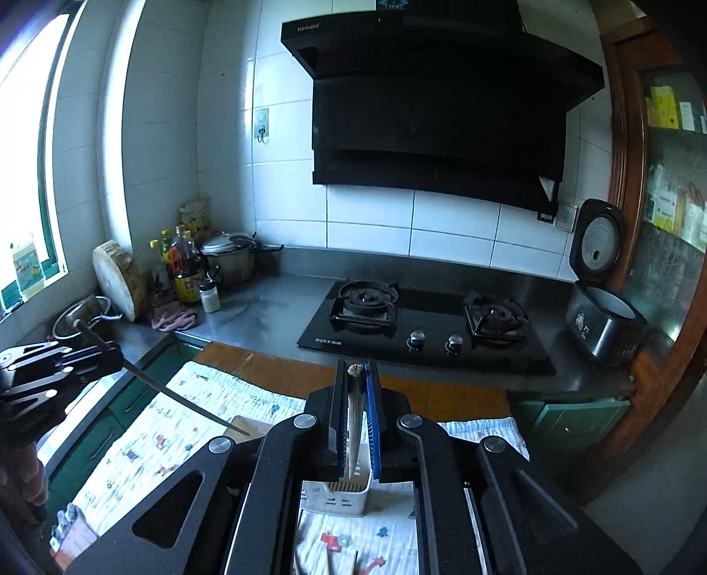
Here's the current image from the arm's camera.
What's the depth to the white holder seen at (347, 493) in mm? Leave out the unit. 273
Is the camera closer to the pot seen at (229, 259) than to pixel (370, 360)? No.
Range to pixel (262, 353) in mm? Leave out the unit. 671
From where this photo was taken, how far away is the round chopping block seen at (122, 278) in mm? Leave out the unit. 630
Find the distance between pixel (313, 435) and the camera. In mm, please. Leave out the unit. 72
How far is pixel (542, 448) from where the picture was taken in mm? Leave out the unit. 608
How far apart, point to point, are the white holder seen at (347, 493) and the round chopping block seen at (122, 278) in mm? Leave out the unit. 862
